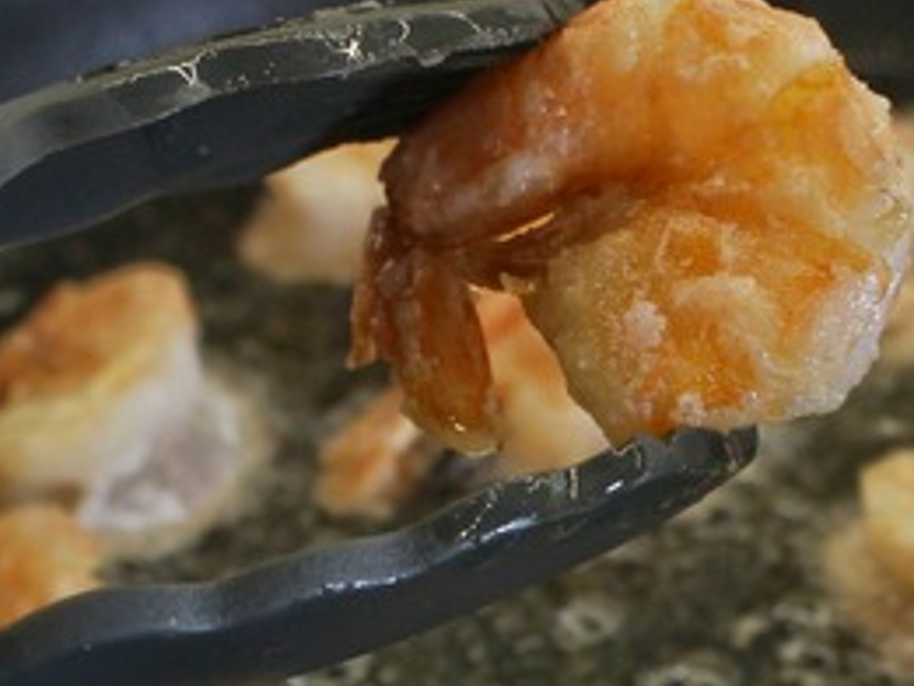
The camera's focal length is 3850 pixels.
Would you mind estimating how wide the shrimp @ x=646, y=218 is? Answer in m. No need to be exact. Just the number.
0.04
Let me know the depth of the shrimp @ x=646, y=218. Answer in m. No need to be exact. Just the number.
0.36
